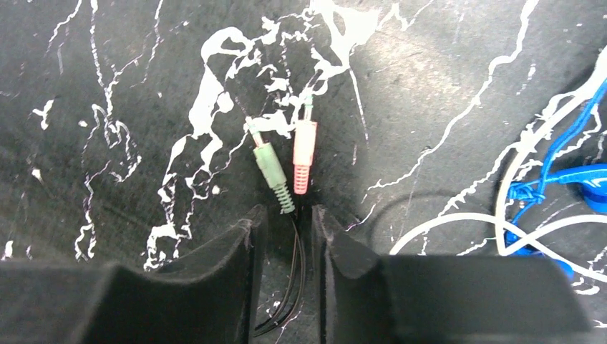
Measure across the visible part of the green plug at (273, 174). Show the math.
Physical size ~ 4.6 cm
Edges: (250, 125), (291, 212)
Size in pixels = sqrt((291 - 250)**2 + (212 - 125)**2) = 96 px
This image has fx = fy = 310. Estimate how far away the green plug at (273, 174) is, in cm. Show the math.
Depth = focal length * physical size / size in pixels = 310 * 4.6 / 96 = 14.9 cm
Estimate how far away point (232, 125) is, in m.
0.14
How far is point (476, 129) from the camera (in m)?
0.13
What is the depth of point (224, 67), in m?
0.14
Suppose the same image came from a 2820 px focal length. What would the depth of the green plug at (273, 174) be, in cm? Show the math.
Depth = focal length * physical size / size in pixels = 2820 * 4.6 / 96 = 135.1 cm
